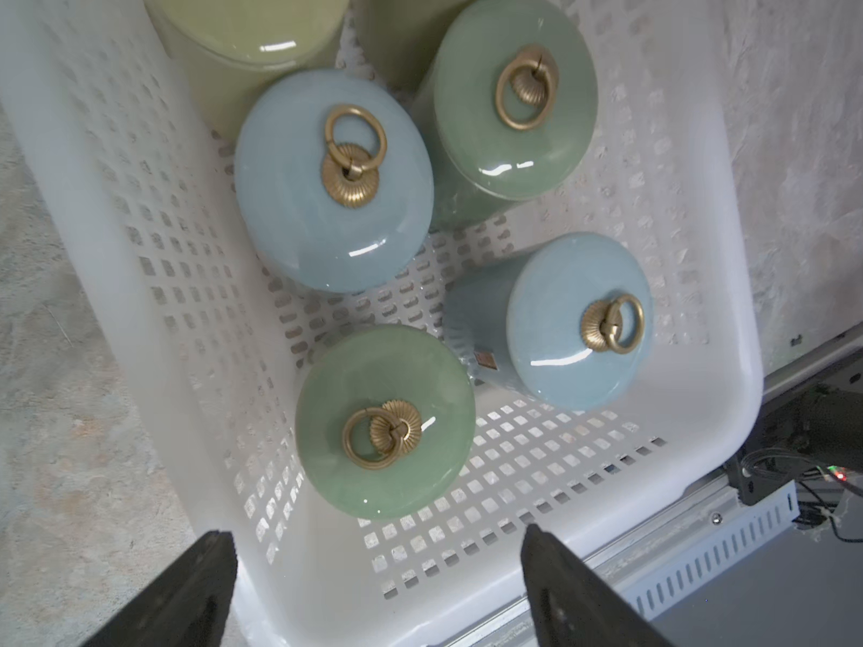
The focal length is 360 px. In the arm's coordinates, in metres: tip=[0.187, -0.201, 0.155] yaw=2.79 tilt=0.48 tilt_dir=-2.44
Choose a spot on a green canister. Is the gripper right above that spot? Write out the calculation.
Green canister: pixel (386, 398)
Where the gripper would land: (352, 464)
Gap right in the picture ≈ 0.014 m
Gap up in the picture ≈ 0.023 m
Picture right, in the arm's axes = (cos(yaw), sin(yaw)) = (cos(2.79), sin(2.79)) = (-0.939, 0.344)
Picture up, in the arm's axes = (-sin(yaw), cos(yaw)) = (-0.344, -0.939)
Move = gap right × picture right + gap up × picture up = 0.014 × (-0.939, 0.344) + 0.023 × (-0.344, -0.939) = (-0.021, -0.017) m
Target = tip + move = (0.187, -0.201) + (-0.021, -0.017) = (0.166, -0.218) m
Distance to move = √((-0.021)² + (-0.017)²) = 0.027 m
Lined up (within 0.02 m)? 0.027 ≥ 0.02, so no
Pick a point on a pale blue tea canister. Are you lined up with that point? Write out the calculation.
Pale blue tea canister: pixel (548, 315)
Where the gripper would land: (352, 464)
Gap right in the picture ≈ 0.093 m
Gap up in the picture ≈ 0.054 m
Picture right, in the arm's axes = (cos(yaw), sin(yaw)) = (cos(2.79), sin(2.79)) = (-0.939, 0.344)
Picture up, in the arm's axes = (-sin(yaw), cos(yaw)) = (-0.344, -0.939)
Move = gap right × picture right + gap up × picture up = 0.093 × (-0.939, 0.344) + 0.054 × (-0.344, -0.939) = (-0.106, -0.019) m
Target = tip + move = (0.187, -0.201) + (-0.106, -0.019) = (0.081, -0.220) m
Distance to move = √((-0.106)² + (-0.019)²) = 0.108 m
Lined up (within 0.02 m)? 0.108 ≥ 0.02, so no
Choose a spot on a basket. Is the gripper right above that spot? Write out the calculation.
Basket: pixel (210, 333)
Where the gripper would land: (352, 464)
Gap right in the picture ≈ -0.056 m
Gap up in the picture ≈ 0.048 m
Picture right, in the arm's axes = (cos(yaw), sin(yaw)) = (cos(2.79), sin(2.79)) = (-0.939, 0.344)
Picture up, in the arm's axes = (-sin(yaw), cos(yaw)) = (-0.344, -0.939)
Move = gap right × picture right + gap up × picture up = -0.056 × (-0.939, 0.344) + 0.048 × (-0.344, -0.939) = (0.036, -0.064) m
Target = tip + move = (0.187, -0.201) + (0.036, -0.064) = (0.223, -0.265) m
Distance to move = √(0.036² + (-0.064)²) = 0.073 m
Lined up (within 0.02 m)? 0.073 ≥ 0.02, so no
